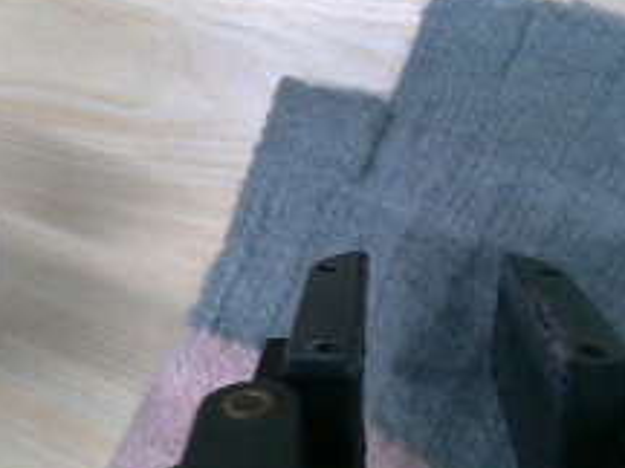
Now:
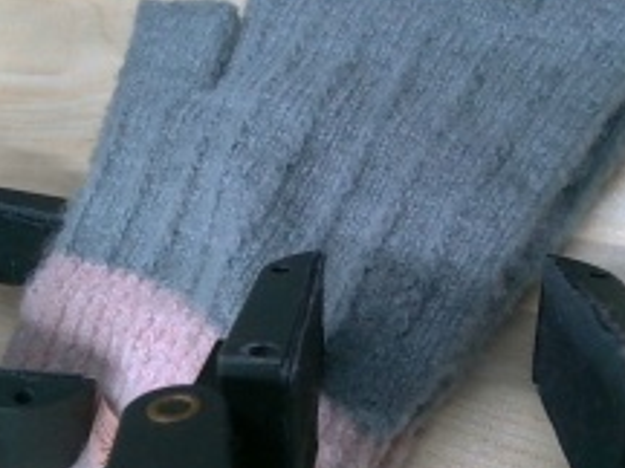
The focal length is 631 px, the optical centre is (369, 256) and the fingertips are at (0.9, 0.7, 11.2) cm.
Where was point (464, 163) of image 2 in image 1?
[624, 300]
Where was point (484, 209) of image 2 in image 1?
out of view
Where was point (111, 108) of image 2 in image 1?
[248, 184]
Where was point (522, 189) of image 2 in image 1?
out of view
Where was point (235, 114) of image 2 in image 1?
[393, 216]
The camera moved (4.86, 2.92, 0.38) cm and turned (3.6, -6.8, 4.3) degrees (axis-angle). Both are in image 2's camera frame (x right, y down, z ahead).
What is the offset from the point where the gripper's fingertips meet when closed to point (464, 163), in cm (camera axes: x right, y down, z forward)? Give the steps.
Match in image 1: (624, 300)
Lens distortion: small
With the camera's turn undone = (624, 300) rotated by (-3.6, 6.8, -4.3) degrees = (722, 320)
Parallax in x = 722 - 464 = 258 px
Pixels from centre = 722 - 369 = 353 px
Depth = (focal length * move right - pixels from centre * move ahead) / parallax = (631 * 4.86 - 353 * 0.38) / 258 = (3066.66 - 134.14) / 258 = 2932.52 / 258 = 11.4 cm
Right of the camera = (x - centre x) * depth / focal length = (464 - 369) * 11.4 / 631 = 1.7 cm
Down from the camera = (y - centre y) * depth / focal length = (163 - 256) * 11.4 / 631 = -1.7 cm
Offset = (right, down, depth) - fingertips = (1.7, -1.7, 11.4) - (0.9, 0.7, 11.2) = (0.8, -2.4, 0.2) cm
Between the fingers? no
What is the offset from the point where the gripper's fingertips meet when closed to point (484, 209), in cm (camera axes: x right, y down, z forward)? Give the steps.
Match in image 1: out of view, so can't triangulate
Estimated depth ≈ 11.8 cm
Right of the camera = (x - centre x) * depth / focal length = (484 - 369) * 11.8 / 631 = 2.2 cm
Down from the camera = (y - centre y) * depth / focal length = (209 - 256) * 11.8 / 631 = -0.9 cm
Offset = (right, down, depth) - fingertips = (2.2, -0.9, 11.8) - (0.9, 0.7, 11.2) = (1.3, -1.6, 0.6) cm
Between the fingers? maybe
